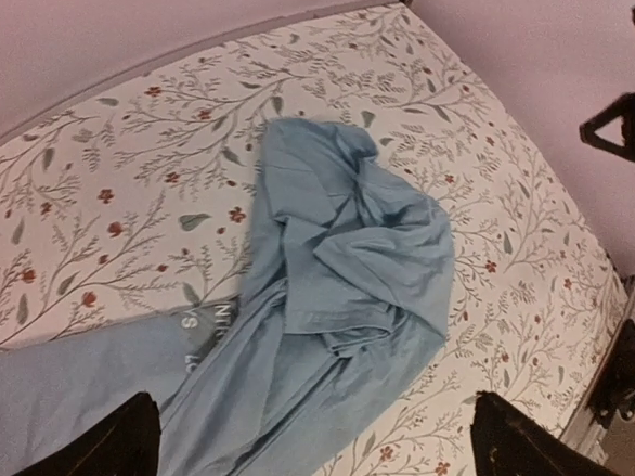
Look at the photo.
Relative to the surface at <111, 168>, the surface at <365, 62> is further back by 15 centimetres.
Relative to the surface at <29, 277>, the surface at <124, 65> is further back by 10 centimetres.
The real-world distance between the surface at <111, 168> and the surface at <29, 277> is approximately 14 centimetres.
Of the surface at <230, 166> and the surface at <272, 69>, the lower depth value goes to the surface at <230, 166>.
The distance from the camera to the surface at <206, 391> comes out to 29 centimetres.
